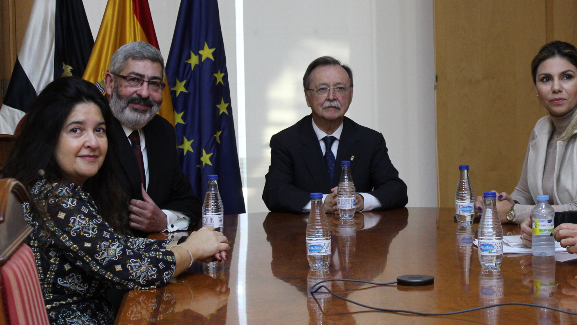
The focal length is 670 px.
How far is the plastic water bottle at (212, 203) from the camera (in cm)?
252.9
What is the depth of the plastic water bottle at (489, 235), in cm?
184.5
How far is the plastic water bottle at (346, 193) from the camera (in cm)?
279.1
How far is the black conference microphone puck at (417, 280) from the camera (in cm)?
172.2
